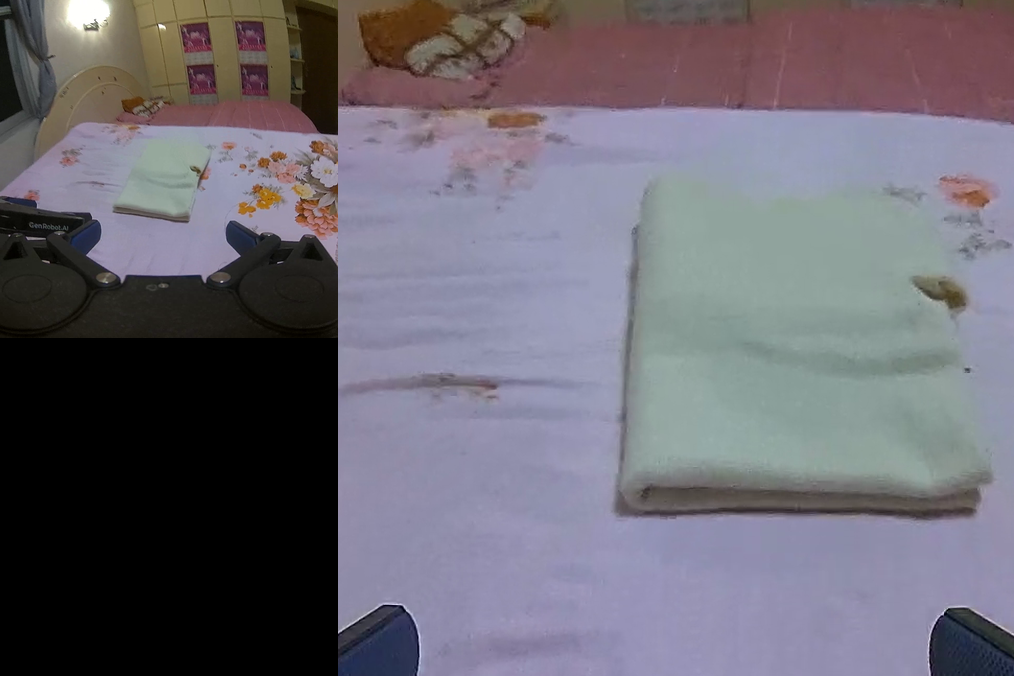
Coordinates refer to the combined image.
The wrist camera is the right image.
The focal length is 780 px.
Would you say the cream garment at pixel x=798, y=348 lies more than 30 cm from where the camera is?
yep
Would you say the pink cover at pixel x=782, y=60 lies more than 100 cm from where the camera is?
yep
Would you say the point at x=457, y=495 lies more than 91 cm from where the camera is?
nope
Would you say the lilac floral bedsheet at pixel x=365, y=437 lies more than 60 cm from where the camera is?
nope
Would you say the point at x=754, y=93 lies more than 400 cm from where the camera is?
nope
